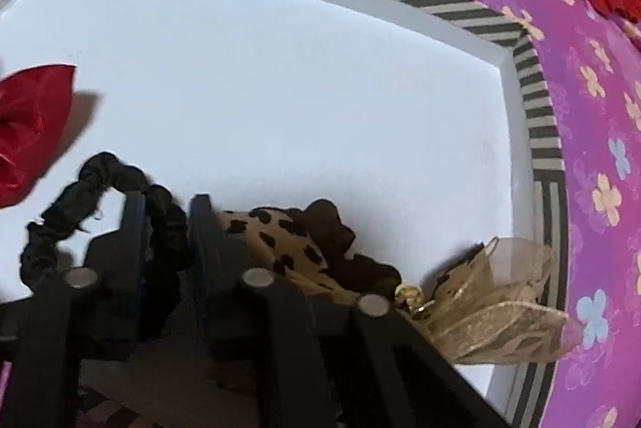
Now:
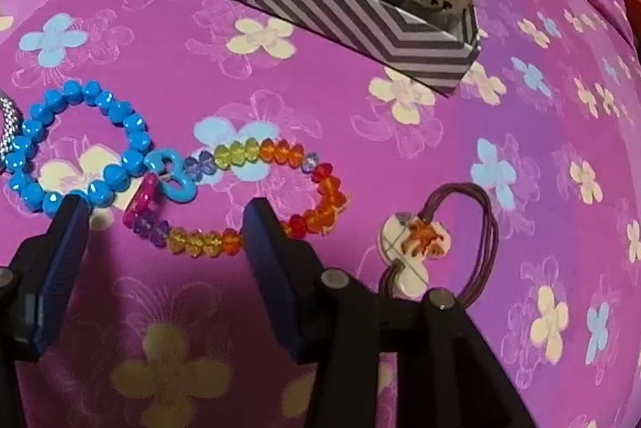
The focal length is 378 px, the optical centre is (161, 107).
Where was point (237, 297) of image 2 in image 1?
out of view
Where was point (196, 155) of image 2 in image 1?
out of view
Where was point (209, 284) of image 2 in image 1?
out of view
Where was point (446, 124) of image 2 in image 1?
out of view
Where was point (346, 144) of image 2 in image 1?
out of view
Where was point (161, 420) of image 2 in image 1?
out of view
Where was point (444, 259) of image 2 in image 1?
out of view
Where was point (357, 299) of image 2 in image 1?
on the gripper
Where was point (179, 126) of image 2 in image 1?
out of view
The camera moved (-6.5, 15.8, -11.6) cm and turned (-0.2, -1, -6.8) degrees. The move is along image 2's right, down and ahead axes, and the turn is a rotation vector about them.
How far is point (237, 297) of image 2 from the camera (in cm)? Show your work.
Match in image 1: out of view, so can't triangulate
Depth ≈ 11.7 cm
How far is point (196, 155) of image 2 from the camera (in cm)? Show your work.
Match in image 1: out of view, so can't triangulate
Depth ≈ 15.4 cm
